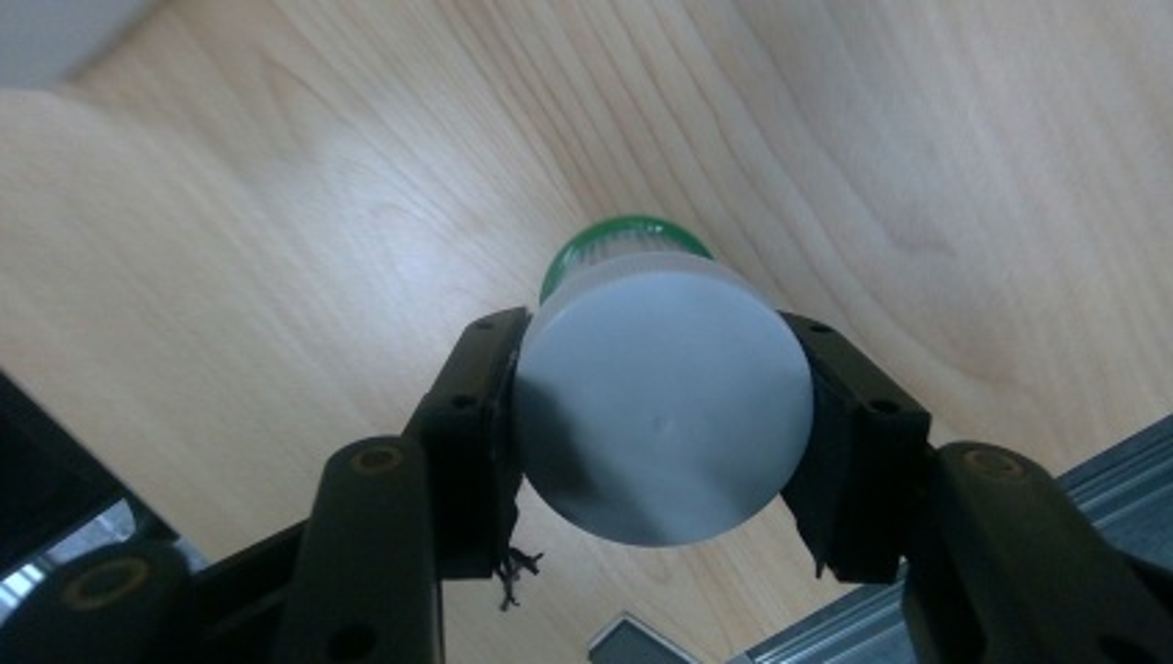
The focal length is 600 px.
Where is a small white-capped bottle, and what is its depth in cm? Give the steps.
Position in the image: (665, 408)
Edge pixels: (551, 507), (745, 284)
Span in the image = sqrt((745 - 551)^2 + (507 - 284)^2) = 296 px
Actual span ≈ 4.1 cm
Distance from the camera = focal length * actual span / span in the image = 600 * 4.1 / 296 = 8.3 cm
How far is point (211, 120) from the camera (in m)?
0.164
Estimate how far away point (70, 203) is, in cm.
16.9
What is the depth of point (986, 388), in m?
0.192
